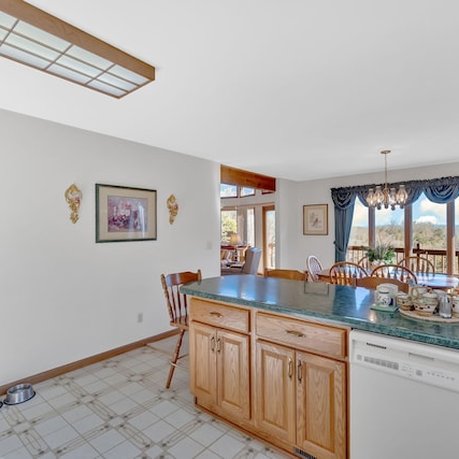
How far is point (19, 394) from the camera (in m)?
2.527
